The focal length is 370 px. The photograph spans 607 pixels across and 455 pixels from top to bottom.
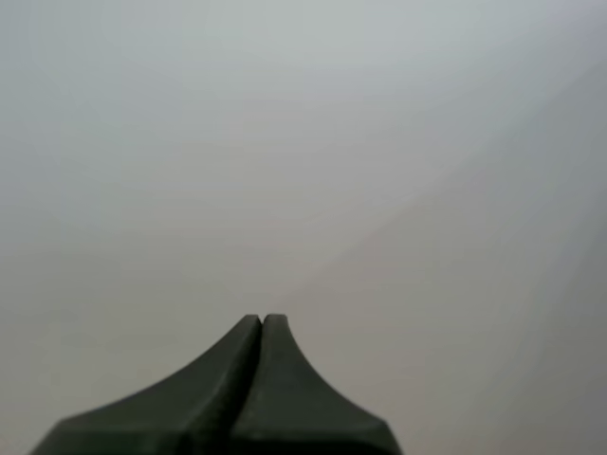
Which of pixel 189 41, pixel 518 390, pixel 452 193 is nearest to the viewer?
pixel 189 41

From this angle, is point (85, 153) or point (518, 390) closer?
point (85, 153)

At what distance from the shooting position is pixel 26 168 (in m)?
0.360

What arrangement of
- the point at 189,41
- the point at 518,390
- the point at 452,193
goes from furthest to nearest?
1. the point at 518,390
2. the point at 452,193
3. the point at 189,41

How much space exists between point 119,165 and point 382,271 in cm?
29.1

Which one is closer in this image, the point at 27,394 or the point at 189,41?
the point at 189,41

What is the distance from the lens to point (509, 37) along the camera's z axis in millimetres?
349

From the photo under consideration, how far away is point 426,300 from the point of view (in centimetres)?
40.6

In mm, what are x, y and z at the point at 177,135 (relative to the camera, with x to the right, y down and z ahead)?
(-125, -94, 358)

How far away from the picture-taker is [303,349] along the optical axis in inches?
16.38

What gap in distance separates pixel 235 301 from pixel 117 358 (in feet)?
0.497

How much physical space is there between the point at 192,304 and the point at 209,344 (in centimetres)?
5.1

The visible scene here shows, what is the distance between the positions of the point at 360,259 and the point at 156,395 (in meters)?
0.342

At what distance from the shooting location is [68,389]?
1.365 ft

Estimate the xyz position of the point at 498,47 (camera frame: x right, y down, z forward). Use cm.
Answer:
(18.6, -17.7, 35.1)

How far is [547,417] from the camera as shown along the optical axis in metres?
0.445

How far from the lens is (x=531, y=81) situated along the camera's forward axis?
1.180 feet

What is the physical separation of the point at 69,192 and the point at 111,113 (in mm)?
92

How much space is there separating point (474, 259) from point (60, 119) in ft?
1.457

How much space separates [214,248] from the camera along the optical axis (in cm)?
38.7

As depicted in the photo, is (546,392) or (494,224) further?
(546,392)

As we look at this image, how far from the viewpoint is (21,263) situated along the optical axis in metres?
0.383

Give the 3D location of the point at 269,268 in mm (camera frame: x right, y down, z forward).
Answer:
(-38, 40, 393)
